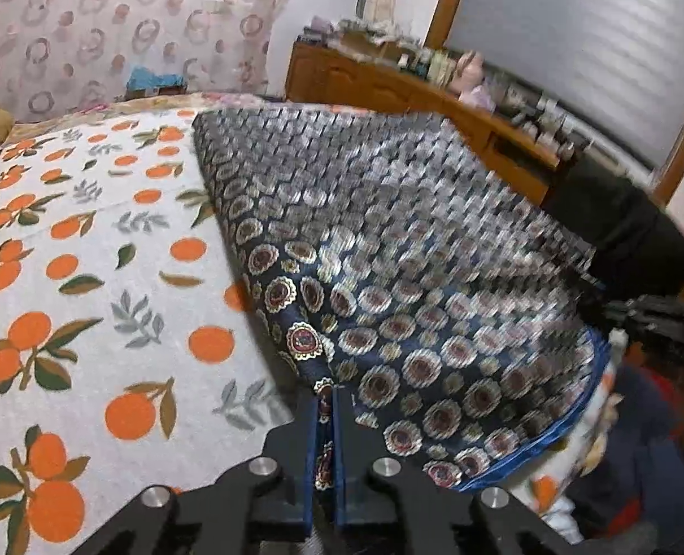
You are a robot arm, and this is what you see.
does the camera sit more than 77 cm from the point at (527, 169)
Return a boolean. True
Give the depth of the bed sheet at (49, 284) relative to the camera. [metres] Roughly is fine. 0.14 m
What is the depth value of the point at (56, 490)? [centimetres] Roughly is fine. 8 cm
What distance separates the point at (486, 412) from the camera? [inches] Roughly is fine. 6 in
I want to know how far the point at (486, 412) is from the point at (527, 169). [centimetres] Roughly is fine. 128 cm
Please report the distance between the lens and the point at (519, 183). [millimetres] 1137 mm
